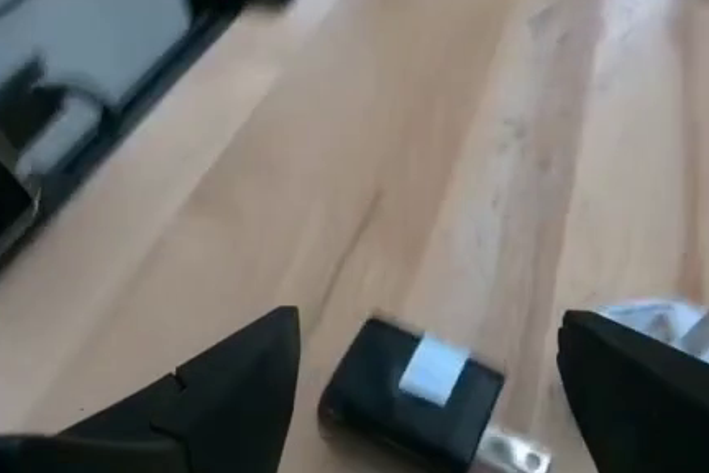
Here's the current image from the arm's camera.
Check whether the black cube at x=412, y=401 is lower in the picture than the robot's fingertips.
Yes.
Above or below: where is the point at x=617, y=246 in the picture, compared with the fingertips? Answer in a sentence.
The point at x=617, y=246 appears above the fingertips in the picture.
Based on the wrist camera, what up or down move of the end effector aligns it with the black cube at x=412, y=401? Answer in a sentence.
I'd say 2.4 cm down.
